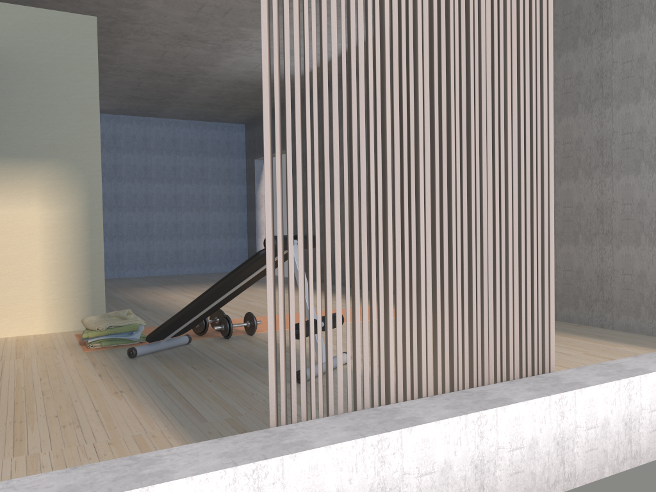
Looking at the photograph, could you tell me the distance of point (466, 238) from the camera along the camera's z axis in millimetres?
1828

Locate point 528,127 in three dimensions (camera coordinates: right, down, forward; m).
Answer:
(0.69, -0.41, 1.95)

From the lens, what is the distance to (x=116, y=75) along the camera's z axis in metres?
7.22

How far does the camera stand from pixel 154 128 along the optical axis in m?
9.91

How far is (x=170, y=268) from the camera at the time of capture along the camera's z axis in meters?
10.1

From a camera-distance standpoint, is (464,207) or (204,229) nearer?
(464,207)

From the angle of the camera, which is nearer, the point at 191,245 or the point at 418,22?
the point at 418,22

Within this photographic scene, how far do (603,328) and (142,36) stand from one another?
5.04 m

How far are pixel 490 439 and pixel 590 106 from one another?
3.45 m

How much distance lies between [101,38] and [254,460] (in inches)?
223

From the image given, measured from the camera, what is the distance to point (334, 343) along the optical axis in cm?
387

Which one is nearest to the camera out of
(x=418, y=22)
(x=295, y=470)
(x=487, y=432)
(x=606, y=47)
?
(x=295, y=470)

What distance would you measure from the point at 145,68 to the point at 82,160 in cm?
281

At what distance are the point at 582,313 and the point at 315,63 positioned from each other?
361 cm

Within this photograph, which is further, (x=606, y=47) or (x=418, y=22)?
(x=606, y=47)

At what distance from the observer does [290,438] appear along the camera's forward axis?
4.63ft

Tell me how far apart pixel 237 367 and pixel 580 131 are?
3.12 m

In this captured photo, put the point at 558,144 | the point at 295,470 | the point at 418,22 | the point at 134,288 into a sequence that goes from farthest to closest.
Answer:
the point at 134,288
the point at 558,144
the point at 418,22
the point at 295,470

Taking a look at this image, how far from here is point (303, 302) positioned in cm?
155

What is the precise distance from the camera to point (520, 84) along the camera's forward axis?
6.34ft

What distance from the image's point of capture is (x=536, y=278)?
1.98 metres

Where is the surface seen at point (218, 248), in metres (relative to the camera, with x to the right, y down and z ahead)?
(-2.03, 0.05, 10.50)

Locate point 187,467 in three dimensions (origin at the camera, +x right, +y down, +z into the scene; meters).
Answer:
(-0.31, 0.49, 1.25)
